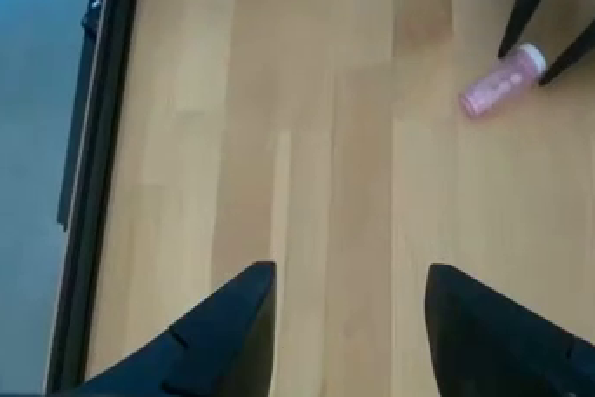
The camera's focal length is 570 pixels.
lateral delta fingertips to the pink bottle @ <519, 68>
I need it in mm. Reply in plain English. The lateral offset of the pink bottle @ <519, 68> from the gripper fingertips is 149 mm to the right.
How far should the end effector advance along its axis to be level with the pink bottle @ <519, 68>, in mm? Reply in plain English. The forward distance from the fingertips along the gripper's axis to the pink bottle @ <519, 68> is 327 mm.
